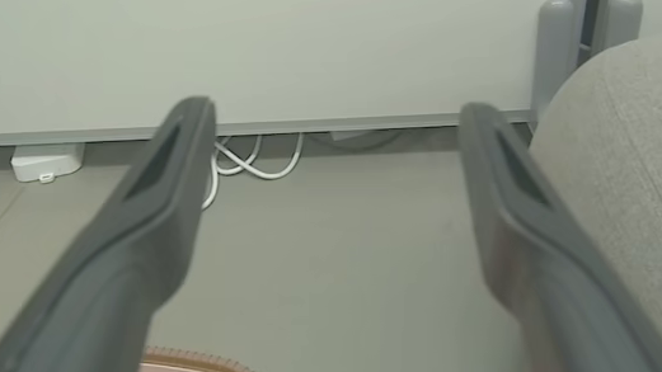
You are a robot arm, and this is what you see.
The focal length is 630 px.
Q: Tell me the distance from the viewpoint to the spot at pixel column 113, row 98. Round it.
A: approximately 82 cm
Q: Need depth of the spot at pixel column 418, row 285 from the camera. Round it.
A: approximately 72 cm
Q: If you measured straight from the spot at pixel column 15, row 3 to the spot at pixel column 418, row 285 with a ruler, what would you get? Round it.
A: approximately 59 cm
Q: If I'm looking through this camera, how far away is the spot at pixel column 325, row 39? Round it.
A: approximately 75 cm
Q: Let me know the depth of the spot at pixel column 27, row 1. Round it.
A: approximately 73 cm
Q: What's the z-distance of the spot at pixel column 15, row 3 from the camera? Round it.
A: approximately 73 cm
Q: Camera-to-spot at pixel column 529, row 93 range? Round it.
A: approximately 80 cm
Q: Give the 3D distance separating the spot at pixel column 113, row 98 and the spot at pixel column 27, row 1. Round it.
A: approximately 16 cm
